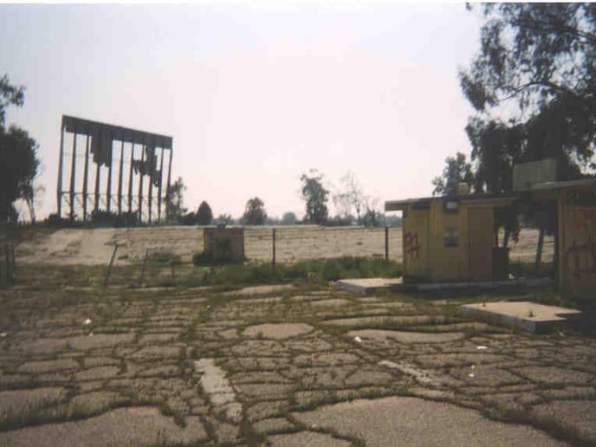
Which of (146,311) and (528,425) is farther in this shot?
(146,311)

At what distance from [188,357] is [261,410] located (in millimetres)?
1858

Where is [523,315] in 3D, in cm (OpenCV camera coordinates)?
(316, 129, 693)

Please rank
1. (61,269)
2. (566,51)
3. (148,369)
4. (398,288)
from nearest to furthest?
(148,369) < (398,288) < (566,51) < (61,269)

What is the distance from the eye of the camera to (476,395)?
13.1 ft

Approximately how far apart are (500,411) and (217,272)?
11.7 meters

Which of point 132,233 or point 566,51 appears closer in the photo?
point 566,51

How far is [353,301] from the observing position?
31.4 feet

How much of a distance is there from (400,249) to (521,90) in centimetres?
1174

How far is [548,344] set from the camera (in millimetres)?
5816

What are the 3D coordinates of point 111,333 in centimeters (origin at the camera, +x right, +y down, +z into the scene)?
(-257, 151, 673)

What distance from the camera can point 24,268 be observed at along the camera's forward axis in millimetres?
16836

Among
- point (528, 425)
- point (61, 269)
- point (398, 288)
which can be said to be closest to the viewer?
point (528, 425)

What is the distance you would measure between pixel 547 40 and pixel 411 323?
12.0 m

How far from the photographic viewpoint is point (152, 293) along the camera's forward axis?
1130cm

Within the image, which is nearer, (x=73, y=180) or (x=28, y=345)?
(x=28, y=345)

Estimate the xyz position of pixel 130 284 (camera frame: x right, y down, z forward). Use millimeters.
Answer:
(-4435, 1617, 12930)

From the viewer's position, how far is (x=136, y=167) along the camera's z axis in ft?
120

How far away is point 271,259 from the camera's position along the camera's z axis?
22.5 m

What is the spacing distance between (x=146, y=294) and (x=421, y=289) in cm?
616

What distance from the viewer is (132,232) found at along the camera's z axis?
28.0 m

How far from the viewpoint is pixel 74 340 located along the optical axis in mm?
6276

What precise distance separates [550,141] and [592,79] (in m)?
2.11
